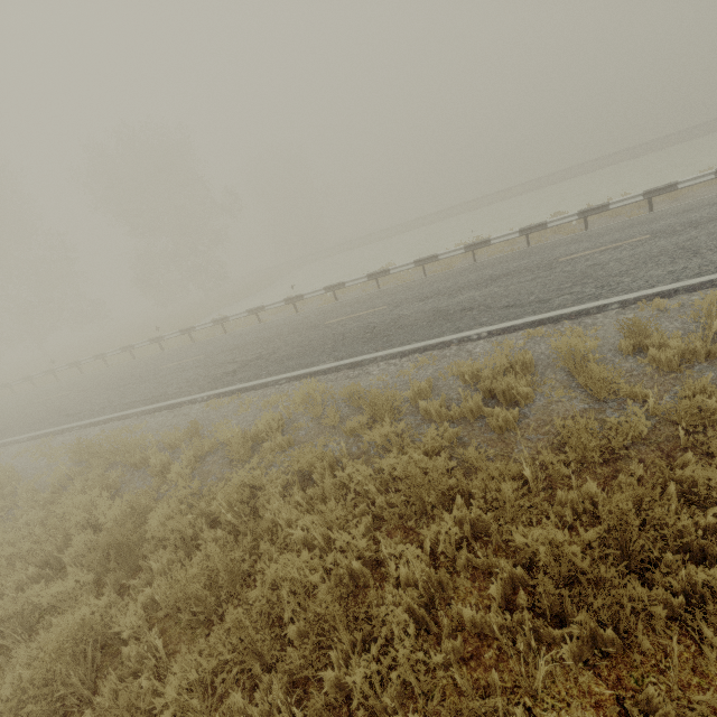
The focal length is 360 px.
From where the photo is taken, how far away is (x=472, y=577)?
11.3ft

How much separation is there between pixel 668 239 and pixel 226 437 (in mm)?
11293

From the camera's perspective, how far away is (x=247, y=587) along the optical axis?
13.6ft

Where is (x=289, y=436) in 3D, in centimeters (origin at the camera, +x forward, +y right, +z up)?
(619, -119, -134)

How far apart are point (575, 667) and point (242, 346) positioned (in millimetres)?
12407

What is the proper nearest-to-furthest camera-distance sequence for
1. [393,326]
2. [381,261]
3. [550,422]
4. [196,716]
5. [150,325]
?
[196,716] → [550,422] → [393,326] → [381,261] → [150,325]

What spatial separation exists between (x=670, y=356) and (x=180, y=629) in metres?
6.89

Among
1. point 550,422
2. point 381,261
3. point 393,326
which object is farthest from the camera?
point 381,261

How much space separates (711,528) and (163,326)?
105 ft

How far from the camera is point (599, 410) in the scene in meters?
4.68

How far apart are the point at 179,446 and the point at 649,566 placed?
305 inches

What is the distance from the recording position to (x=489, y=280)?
10.7 meters

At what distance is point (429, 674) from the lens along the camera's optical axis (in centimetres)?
271

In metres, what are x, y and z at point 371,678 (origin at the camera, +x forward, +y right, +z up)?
(2.87, 0.10, -2.56)

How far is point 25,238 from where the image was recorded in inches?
1217

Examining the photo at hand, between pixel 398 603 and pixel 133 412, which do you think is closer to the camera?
pixel 398 603

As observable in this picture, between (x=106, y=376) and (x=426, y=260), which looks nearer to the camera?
(x=426, y=260)

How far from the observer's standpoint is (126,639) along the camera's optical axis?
3.99 m

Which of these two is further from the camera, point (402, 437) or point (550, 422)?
point (402, 437)
